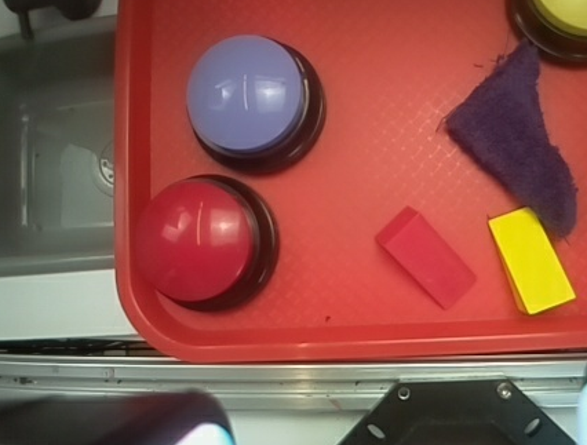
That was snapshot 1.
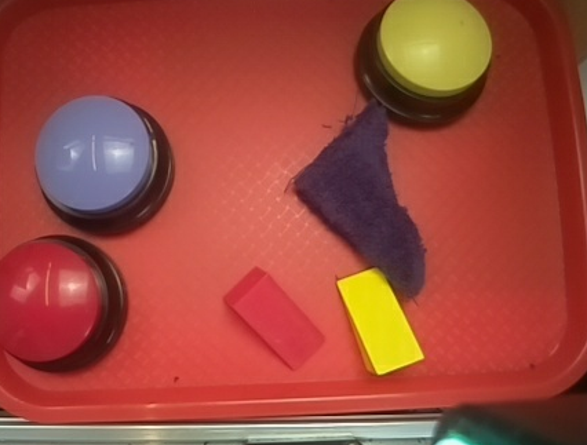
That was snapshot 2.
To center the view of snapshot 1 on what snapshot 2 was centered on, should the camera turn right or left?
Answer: right
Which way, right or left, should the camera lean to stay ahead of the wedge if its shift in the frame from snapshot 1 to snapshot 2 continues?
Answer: left
